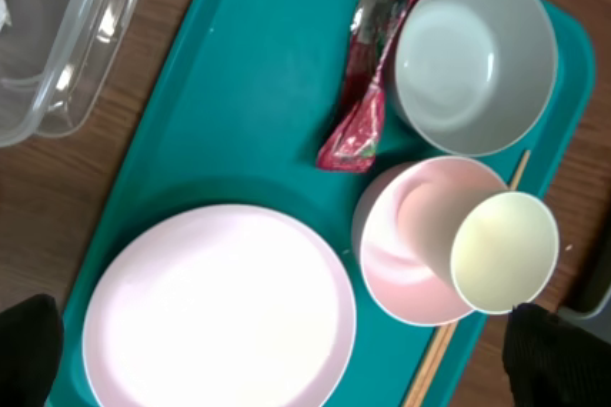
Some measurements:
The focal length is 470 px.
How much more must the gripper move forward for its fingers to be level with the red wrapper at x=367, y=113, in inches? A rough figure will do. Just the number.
9
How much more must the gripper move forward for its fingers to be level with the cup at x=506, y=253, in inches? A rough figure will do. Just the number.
6
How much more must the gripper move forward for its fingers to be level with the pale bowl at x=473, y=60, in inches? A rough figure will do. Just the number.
11
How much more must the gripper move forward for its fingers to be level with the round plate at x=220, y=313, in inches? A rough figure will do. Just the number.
7
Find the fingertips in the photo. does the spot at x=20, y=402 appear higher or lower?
lower
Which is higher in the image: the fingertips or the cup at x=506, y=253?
the cup at x=506, y=253
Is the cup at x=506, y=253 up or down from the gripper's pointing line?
down
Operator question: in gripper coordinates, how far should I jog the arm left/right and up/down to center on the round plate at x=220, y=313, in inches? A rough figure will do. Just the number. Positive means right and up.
[-2, -7]
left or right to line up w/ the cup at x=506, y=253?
right
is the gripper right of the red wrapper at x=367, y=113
no
